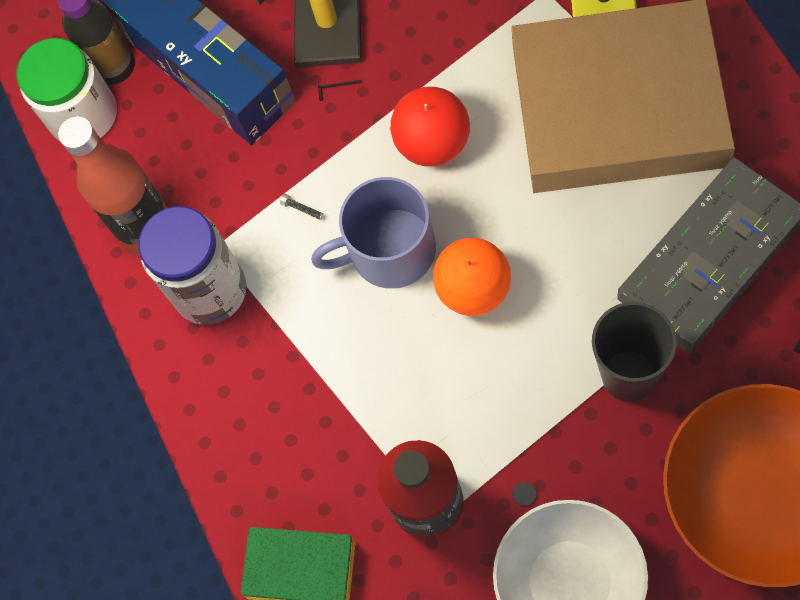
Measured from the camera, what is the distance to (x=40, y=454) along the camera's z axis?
2.176 meters

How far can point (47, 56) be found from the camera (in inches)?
55.71

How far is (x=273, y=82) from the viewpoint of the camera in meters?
1.419

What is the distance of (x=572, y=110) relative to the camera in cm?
139.2

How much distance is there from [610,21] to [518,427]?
16.57 inches

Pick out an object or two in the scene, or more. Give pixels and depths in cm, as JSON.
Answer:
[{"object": "cup", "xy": [632, 349], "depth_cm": 134.1}, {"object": "sponge", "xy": [297, 565], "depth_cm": 129.0}]

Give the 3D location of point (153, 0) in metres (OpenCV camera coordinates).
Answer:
(-0.255, -0.310, 1.461)

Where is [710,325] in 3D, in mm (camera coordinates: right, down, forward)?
(291, 24, 1323)

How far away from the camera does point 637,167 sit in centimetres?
138.0

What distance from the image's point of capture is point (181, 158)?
1.476 metres

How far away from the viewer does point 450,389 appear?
135.8cm

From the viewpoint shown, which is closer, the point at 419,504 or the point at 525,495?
the point at 419,504

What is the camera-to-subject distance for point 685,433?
1.283 m

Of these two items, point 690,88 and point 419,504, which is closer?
point 419,504

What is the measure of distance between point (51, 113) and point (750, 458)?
76.0cm

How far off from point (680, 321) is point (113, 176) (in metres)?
0.542

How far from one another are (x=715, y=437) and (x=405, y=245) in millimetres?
354

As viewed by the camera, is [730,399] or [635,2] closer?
[730,399]
